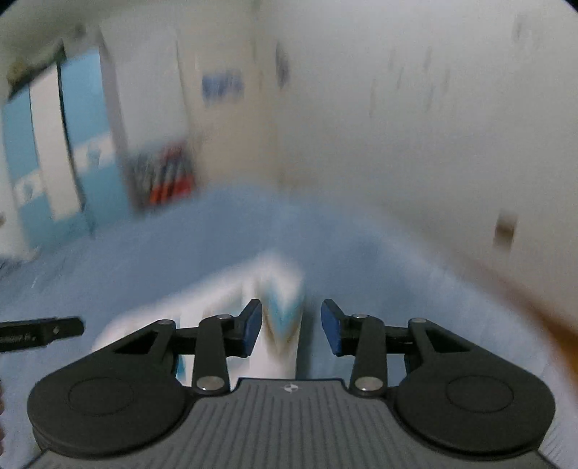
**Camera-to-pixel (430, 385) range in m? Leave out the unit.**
0.05

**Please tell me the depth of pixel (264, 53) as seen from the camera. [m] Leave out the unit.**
2.35

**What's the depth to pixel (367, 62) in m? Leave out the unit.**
1.23

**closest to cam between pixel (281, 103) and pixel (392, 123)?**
pixel (392, 123)

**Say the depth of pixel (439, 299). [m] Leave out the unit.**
0.22

